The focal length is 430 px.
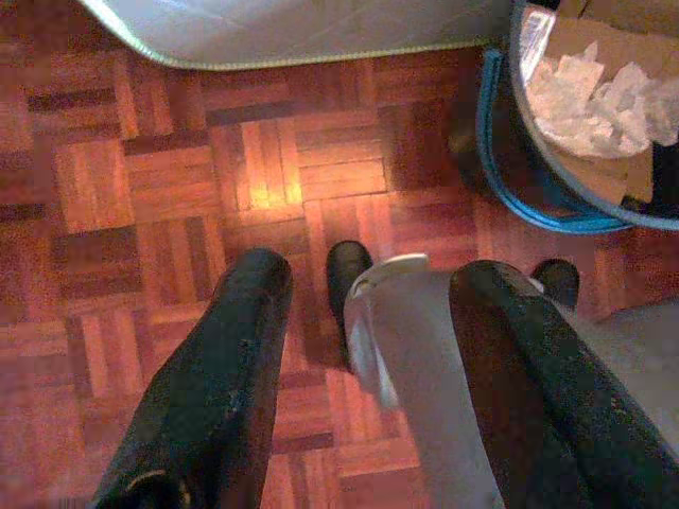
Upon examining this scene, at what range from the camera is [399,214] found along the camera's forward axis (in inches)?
25.34

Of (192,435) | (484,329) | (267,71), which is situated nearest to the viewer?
(192,435)

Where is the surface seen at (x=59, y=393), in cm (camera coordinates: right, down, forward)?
(-43.6, 21.4, 65.7)

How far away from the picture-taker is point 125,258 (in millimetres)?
642

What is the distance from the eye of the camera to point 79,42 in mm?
614

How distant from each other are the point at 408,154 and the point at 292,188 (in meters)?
0.180

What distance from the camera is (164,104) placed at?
62.2 centimetres

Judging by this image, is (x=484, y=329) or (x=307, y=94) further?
(x=307, y=94)

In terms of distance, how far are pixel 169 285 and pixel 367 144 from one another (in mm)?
365

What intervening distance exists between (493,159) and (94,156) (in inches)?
21.98

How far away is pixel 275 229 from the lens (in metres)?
0.643

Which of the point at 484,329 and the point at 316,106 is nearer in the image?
the point at 484,329

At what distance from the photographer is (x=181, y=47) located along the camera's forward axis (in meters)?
0.498

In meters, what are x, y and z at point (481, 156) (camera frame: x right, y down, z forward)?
(0.142, -0.101, 0.436)

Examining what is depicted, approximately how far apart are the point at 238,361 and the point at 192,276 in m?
0.618

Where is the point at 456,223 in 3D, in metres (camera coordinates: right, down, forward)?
(0.172, -0.049, 0.643)

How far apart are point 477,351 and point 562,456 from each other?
0.034 meters

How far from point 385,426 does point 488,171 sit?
1.390ft

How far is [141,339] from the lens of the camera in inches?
25.52

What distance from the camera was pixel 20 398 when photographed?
2.162 ft

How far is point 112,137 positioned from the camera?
24.70 inches

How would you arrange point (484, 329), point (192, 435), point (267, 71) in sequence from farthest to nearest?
1. point (267, 71)
2. point (484, 329)
3. point (192, 435)
